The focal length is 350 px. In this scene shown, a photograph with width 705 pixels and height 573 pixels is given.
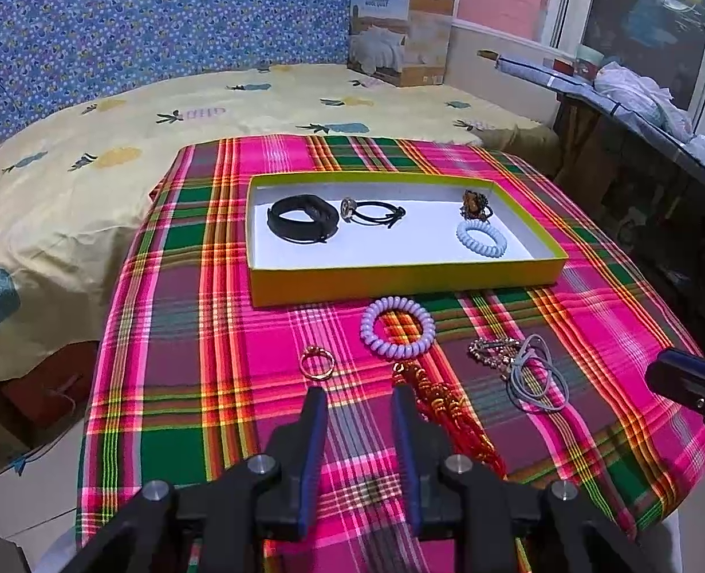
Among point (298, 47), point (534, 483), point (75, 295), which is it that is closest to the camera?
point (534, 483)

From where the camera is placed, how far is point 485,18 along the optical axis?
3.901 ft

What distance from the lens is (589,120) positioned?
85.8cm

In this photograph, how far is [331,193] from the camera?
351 millimetres

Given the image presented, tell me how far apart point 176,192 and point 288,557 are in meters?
0.358

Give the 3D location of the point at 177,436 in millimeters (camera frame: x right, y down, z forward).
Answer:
(-95, 80, 161)

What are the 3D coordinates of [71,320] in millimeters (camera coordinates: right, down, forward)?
(-456, 48, 436)

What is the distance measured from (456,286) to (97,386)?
268 mm

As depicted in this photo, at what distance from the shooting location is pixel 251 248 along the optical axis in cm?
26.4

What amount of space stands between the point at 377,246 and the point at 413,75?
4.627 feet

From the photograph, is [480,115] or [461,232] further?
[480,115]

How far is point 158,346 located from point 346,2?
5.824 feet

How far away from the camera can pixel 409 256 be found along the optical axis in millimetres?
301

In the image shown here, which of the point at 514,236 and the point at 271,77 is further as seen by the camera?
the point at 271,77

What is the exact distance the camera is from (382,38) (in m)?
1.282

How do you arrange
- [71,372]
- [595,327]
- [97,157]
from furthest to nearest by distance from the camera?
[97,157] → [71,372] → [595,327]

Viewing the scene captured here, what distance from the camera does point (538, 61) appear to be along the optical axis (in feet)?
3.542

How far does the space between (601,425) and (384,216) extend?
0.881 feet

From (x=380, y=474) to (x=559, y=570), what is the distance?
132 millimetres

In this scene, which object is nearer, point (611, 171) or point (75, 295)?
point (75, 295)

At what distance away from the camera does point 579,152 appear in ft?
2.982

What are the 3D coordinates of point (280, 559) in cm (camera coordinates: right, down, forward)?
(-3.4, 12.4, 12.3)

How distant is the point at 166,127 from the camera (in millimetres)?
729
